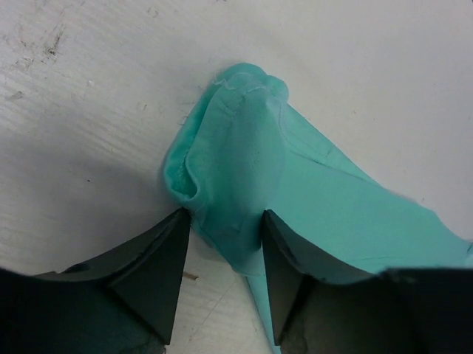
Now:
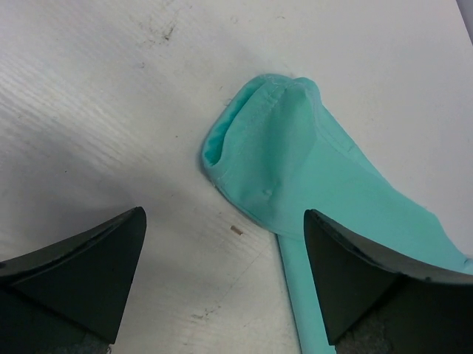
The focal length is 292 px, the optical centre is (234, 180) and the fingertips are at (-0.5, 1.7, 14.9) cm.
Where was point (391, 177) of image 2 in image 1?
[381, 175]
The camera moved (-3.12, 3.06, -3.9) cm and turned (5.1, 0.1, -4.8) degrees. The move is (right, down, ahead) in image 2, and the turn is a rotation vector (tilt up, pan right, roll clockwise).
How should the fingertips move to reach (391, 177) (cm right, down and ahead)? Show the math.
Same point in image 1: (381, 175)
Lens distortion: small
Corrected for the turn = (381, 175) rotated by (-5.1, -0.1, 4.8) degrees = (380, 213)
Shift in y = 213 - 177 = 36 px
Pixels from centre = 213 - 180 = 33 px
Depth = (focal length * move down - pixels from centre * move ahead) / shift = (292 * 3.06 - 33 * (-3.9)) / 36 = (893.52 - (-128.7)) / 36 = 1022.22 / 36 = 28.4 cm
Right of the camera = (x - centre x) * depth / focal length = (391 - 234) * 28.4 / 292 = 15.3 cm
Down from the camera = (y - centre y) * depth / focal length = (177 - 180) * 28.4 / 292 = -0.3 cm
From the fingertips = (right, down, depth) - fingertips = (15.3, -0.3, 28.4) - (-0.5, 1.7, 14.9) = (15.8, -2.0, 13.5) cm
Between the fingers? no
